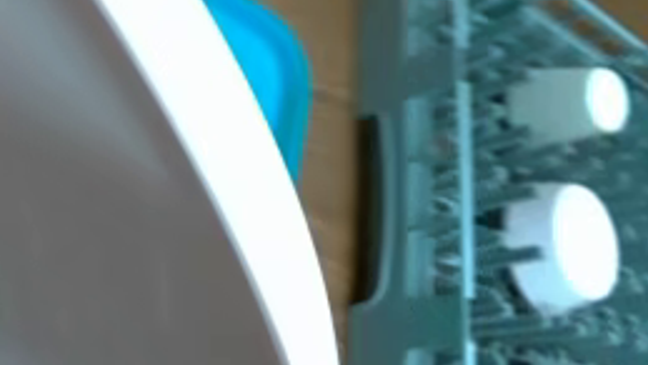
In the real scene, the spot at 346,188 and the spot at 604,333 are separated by 344 millimetres, point to point.
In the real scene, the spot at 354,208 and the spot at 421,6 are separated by 170 millimetres, point to point.
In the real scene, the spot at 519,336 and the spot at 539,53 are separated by 291 millimetres, point to point.
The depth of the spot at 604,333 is 807 millimetres.
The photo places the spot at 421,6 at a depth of 641 millimetres.
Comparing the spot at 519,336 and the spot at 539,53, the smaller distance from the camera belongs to the spot at 519,336.
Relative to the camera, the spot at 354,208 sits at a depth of 633 millimetres.
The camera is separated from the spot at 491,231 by 685 millimetres.
